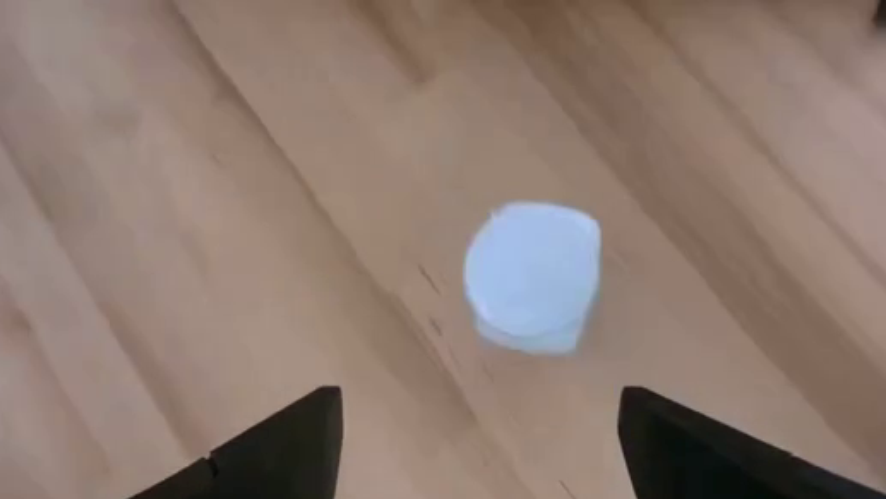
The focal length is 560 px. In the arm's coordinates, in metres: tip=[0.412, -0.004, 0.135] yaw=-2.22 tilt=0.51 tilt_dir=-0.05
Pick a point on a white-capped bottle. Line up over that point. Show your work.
White-capped bottle: pixel (530, 276)
Going straight down, the gripper lands at: (557, 372)
Gap right in the picture ≈ 0.001 m
Gap up in the picture ≈ 0.032 m
Picture right, in the arm's axes = (cos(yaw), sin(yaw)) = (cos(-2.22), sin(-2.22)) = (-0.605, -0.797)
Picture up, in the arm's axes = (-sin(yaw), cos(yaw)) = (0.797, -0.605)
Move = gap right · picture right + gap up · picture up = 0.001 · (-0.605, -0.797) + 0.032 · (0.797, -0.605) = (0.025, -0.020) m
New position = tip + move = (0.412, -0.004) + (0.025, -0.020) = (0.437, -0.024) m
Distance to move = √(0.025² + (-0.020)²) = 0.032 m
Lined up before the move (within 0.02 m)? 0.032 ≥ 0.02, so no
